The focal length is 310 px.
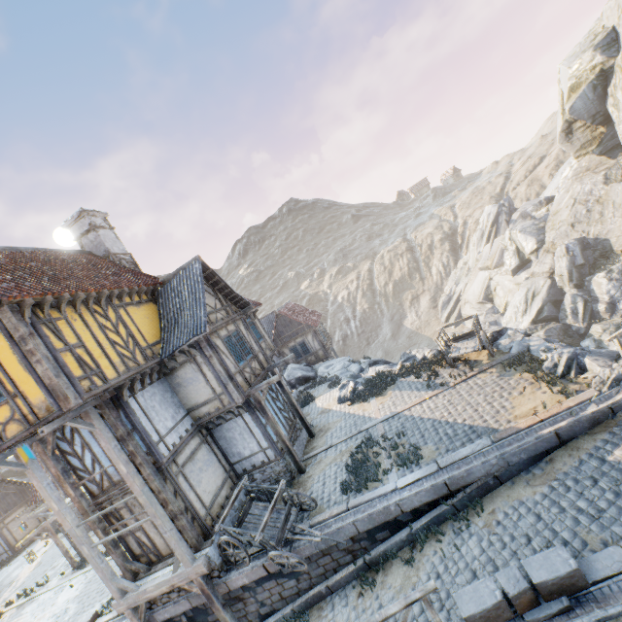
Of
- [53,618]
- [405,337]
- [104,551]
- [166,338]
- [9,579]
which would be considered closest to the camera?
[166,338]

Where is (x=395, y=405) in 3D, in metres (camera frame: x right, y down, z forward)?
(3.73, 4.21, 13.81)

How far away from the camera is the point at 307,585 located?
9703mm

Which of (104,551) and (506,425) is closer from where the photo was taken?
(506,425)

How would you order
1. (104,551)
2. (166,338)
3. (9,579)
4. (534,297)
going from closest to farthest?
1. (166,338)
2. (104,551)
3. (9,579)
4. (534,297)

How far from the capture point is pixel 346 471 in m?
11.4

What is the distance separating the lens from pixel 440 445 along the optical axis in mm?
9945

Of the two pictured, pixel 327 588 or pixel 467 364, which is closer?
pixel 327 588

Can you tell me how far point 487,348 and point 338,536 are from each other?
885 centimetres

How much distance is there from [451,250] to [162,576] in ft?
180

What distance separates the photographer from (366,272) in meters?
66.4

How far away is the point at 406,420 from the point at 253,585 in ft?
24.7

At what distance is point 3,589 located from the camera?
19375 mm

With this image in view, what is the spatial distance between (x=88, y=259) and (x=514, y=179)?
63.4 m

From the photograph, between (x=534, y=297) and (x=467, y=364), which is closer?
(x=467, y=364)

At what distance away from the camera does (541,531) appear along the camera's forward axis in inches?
274

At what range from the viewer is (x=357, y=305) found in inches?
2334

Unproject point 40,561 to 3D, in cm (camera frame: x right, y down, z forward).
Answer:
(-1776, 1642, 2041)

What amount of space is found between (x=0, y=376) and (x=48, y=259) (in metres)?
5.12

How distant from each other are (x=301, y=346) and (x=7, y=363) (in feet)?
70.8

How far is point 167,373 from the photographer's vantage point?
12297 mm

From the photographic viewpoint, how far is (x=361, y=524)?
897cm

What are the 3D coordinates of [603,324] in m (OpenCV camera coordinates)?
(20.98, 0.94, 22.34)
